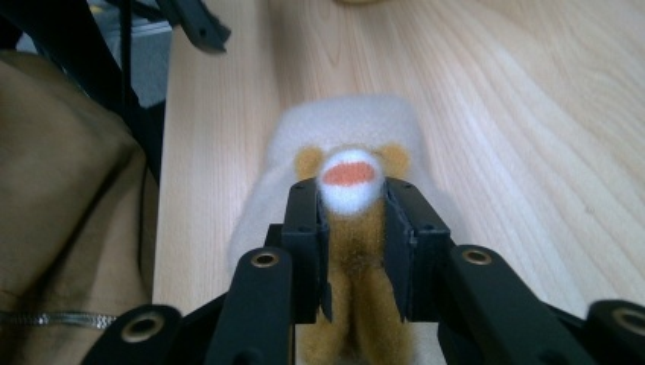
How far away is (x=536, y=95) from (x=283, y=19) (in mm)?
184

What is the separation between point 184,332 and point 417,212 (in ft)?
0.188

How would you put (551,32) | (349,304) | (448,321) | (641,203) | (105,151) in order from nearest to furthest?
(448,321), (349,304), (641,203), (551,32), (105,151)

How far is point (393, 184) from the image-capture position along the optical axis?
0.324 ft

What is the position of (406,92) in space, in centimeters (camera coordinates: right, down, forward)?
(5.5, -5.8, 21.0)

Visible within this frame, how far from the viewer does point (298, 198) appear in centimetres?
9.3

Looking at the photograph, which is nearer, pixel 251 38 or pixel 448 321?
pixel 448 321

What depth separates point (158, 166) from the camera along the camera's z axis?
290 millimetres

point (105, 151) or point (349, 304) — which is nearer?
point (349, 304)

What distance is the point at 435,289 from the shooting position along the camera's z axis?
0.250 feet

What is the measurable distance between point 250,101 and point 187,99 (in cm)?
4.7

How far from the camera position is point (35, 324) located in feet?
0.608

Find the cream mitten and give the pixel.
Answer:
(350, 120)

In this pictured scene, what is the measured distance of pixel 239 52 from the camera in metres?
0.246

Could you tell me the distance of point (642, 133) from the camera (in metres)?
0.179

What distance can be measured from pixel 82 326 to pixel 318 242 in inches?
7.07

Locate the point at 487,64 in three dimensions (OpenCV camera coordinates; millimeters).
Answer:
(107, -77, 211)

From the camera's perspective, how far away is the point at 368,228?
9.8cm
